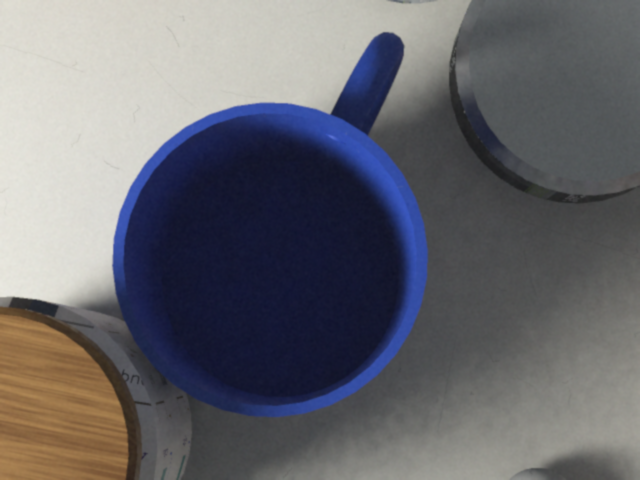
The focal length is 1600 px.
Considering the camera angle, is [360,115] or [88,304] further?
[88,304]

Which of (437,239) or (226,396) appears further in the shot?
(437,239)

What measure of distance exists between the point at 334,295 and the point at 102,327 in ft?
0.400

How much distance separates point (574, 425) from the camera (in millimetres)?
537

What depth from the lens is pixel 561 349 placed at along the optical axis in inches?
21.23

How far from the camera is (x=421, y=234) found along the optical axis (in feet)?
1.423

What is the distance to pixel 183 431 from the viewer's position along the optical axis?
0.501 meters

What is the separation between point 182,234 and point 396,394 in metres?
0.090

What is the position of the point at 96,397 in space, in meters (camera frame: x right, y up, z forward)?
(-0.056, -0.040, 0.402)

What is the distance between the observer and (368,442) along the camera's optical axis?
0.537 m

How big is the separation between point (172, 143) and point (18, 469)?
97mm

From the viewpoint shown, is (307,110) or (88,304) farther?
(88,304)

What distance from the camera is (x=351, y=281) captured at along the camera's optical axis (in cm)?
53.7

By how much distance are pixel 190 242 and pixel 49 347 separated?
0.459 ft

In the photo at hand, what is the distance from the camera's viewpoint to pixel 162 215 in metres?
0.498

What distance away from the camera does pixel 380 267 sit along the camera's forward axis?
1.763 feet

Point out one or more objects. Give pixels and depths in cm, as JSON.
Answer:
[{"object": "mug", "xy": [274, 251], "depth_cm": 53.8}]

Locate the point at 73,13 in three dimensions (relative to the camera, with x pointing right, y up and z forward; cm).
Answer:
(-8.4, 7.8, 54.8)
